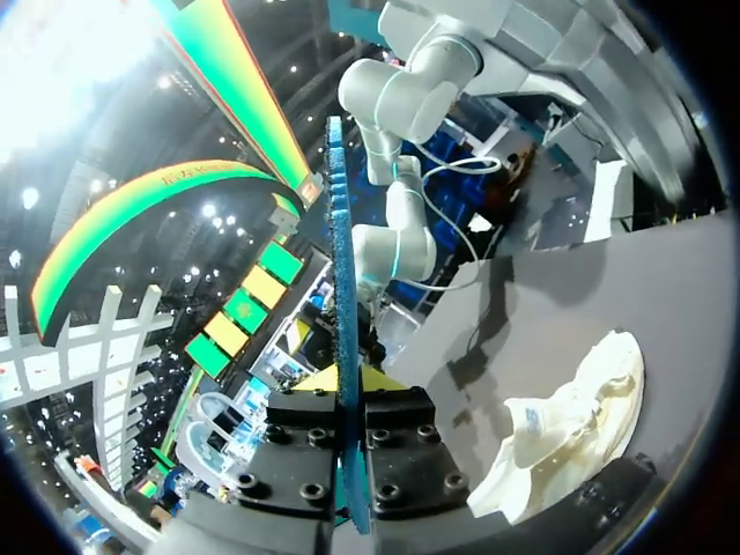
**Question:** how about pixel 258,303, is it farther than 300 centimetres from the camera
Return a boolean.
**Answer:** True

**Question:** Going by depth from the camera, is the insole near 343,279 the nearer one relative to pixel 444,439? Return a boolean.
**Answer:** True

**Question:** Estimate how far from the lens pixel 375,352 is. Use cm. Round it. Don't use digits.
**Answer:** Thirty-three centimetres

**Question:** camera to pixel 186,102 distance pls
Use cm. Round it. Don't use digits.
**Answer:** Two hundred seventy-one centimetres

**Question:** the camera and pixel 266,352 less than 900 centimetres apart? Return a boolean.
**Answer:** True

